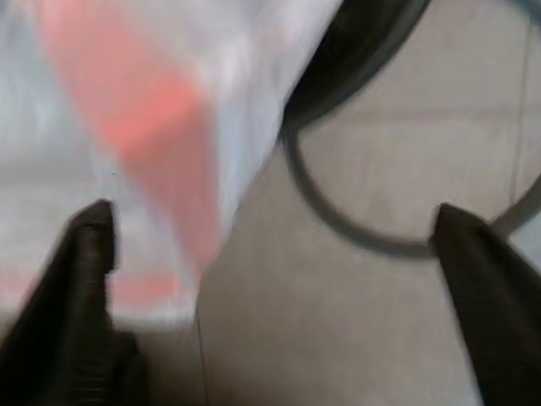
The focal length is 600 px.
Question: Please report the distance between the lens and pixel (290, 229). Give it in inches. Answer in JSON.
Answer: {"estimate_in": 23.5}

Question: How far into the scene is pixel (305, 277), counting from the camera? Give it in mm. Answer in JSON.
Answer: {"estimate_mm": 612}

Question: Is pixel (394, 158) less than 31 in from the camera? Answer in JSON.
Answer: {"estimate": true}

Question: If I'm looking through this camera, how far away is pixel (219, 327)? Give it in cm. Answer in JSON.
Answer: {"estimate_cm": 63.7}

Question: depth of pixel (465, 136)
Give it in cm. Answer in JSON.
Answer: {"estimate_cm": 55.5}

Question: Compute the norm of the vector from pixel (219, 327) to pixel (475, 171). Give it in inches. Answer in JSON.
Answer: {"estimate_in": 11.9}

